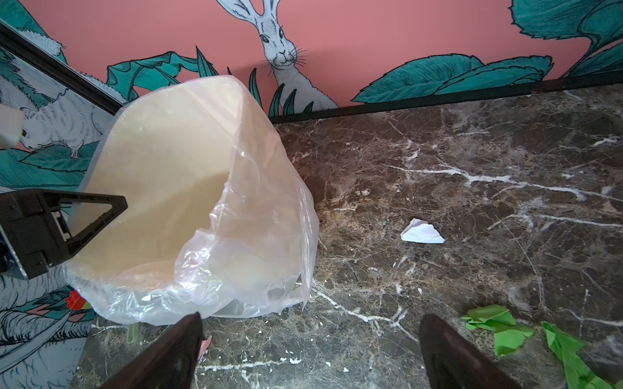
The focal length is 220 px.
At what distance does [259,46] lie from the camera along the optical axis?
417 millimetres

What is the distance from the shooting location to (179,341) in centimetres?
7.6

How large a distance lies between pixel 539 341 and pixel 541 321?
2.4 cm

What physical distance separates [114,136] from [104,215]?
0.099 meters

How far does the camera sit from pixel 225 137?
1.033 feet

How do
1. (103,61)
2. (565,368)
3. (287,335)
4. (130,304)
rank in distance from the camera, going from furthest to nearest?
(103,61)
(287,335)
(565,368)
(130,304)

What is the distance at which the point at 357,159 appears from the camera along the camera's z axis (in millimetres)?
443

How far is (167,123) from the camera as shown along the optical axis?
299 mm

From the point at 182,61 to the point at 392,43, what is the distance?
1.408 ft

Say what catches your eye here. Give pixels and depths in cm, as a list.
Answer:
- white scrap [422,232]: 35.3 cm

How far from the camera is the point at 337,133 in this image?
1.565ft

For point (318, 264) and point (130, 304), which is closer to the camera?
point (130, 304)

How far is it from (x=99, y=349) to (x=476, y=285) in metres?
0.797

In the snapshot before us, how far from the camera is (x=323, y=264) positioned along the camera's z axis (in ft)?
1.320

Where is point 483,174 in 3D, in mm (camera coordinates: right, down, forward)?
(287, -43, 359)

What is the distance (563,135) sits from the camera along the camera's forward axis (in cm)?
33.8

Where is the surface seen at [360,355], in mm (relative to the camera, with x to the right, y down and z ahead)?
(81, 224, 340)

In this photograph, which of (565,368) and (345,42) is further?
(345,42)
